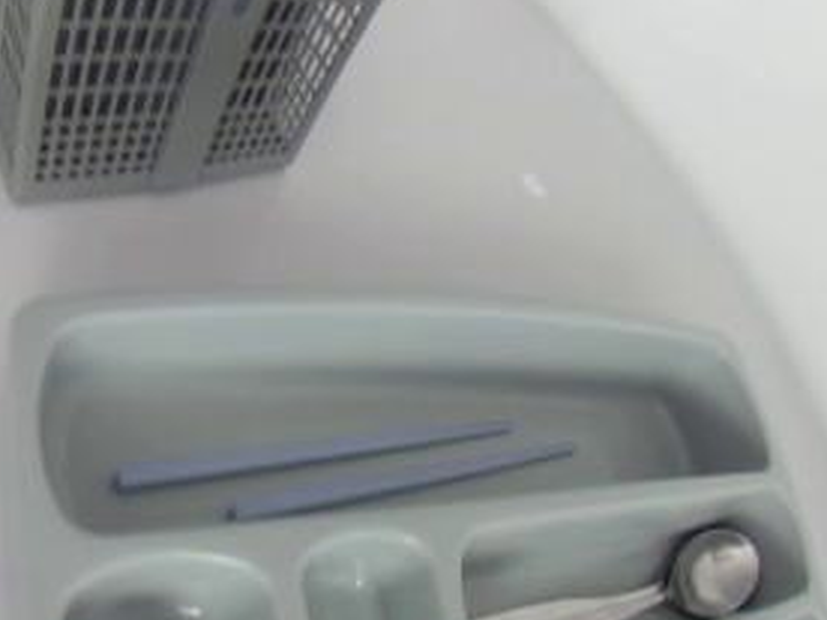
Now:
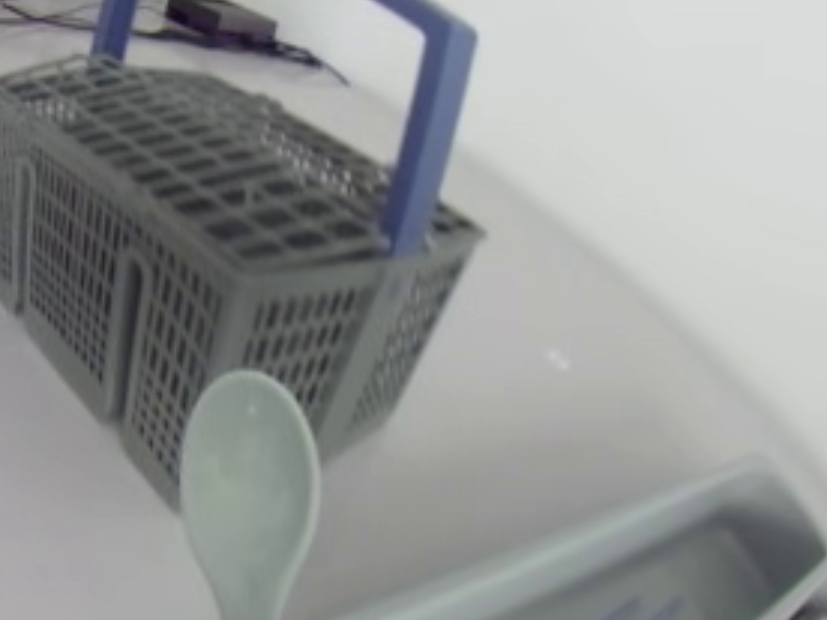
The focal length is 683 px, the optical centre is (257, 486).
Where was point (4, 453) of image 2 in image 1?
out of view
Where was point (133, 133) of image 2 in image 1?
out of view
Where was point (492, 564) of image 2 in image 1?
[286, 295]
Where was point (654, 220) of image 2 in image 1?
[707, 102]
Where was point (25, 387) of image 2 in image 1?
out of view
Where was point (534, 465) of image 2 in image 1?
[445, 258]
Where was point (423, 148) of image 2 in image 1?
out of view
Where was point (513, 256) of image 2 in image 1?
[534, 87]
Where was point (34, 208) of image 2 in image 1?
out of view
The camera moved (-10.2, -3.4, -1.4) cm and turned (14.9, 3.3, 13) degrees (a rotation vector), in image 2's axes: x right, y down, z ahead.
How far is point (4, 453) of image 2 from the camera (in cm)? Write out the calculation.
Match in image 1: out of view, so can't triangulate
Estimated depth ≈ 28.5 cm
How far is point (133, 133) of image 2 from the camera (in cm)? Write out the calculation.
Match in image 1: out of view, so can't triangulate
Estimated depth ≈ 26.2 cm
